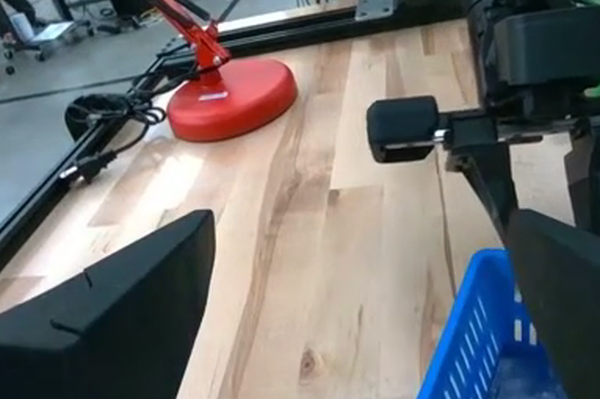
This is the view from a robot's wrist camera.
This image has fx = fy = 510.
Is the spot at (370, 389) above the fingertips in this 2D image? No.
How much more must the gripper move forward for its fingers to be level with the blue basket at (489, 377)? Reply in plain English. The along-axis distance from the fingertips to the blue basket at (489, 377) works out to 3.4 inches.
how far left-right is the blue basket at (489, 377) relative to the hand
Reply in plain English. The arm's lateral step to align the jaws with the blue basket at (489, 377) is 2.7 inches right.
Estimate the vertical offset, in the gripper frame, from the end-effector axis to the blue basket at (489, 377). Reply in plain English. The gripper's vertical error to the blue basket at (489, 377), expressed in its own frame, is 5.1 inches down.
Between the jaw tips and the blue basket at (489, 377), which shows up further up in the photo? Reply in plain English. In the photo, the jaw tips appear further up.
